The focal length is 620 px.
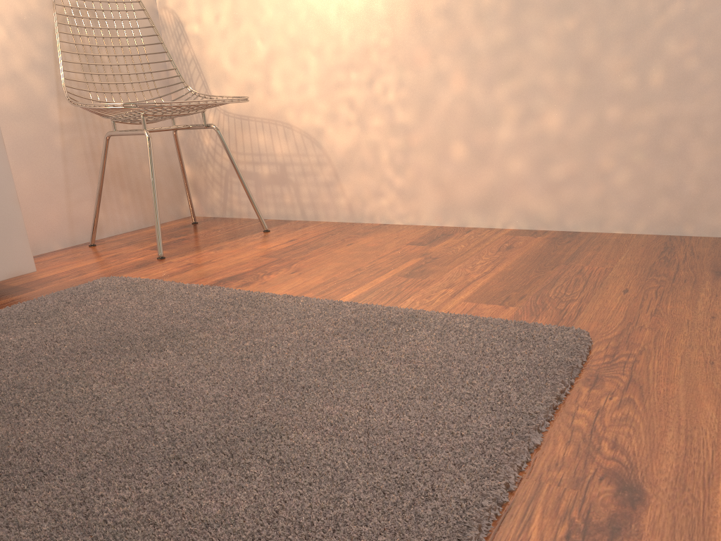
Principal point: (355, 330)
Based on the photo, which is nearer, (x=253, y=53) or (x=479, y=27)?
(x=479, y=27)

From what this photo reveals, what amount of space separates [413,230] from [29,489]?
5.24 ft

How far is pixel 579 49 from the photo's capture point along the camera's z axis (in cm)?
177

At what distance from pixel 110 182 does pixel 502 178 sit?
4.82 feet

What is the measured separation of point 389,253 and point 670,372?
39.5 inches

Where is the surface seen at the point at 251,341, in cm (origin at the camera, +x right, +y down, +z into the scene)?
(-19, 2, 115)

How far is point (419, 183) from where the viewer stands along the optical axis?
2156mm

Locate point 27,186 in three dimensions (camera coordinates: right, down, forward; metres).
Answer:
(-1.11, -0.49, 2.11)

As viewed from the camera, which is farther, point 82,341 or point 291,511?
point 82,341

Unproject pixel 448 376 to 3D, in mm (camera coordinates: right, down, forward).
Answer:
(142, 70, 955)

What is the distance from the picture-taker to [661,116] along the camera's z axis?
1725 millimetres

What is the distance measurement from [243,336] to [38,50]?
5.12ft

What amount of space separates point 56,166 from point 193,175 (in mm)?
608

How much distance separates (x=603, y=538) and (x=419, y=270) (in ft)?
3.55

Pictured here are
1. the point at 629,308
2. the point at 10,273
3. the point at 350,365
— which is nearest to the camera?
the point at 350,365

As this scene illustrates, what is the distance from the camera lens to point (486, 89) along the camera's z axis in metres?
1.94

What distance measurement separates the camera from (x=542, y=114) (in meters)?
1.88

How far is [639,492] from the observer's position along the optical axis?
2.25 feet

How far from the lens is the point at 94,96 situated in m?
2.28

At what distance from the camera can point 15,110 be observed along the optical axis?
2.04 m

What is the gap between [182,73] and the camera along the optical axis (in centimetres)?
252

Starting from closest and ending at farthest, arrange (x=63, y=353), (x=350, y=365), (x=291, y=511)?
(x=291, y=511)
(x=350, y=365)
(x=63, y=353)

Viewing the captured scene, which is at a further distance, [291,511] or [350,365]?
[350,365]
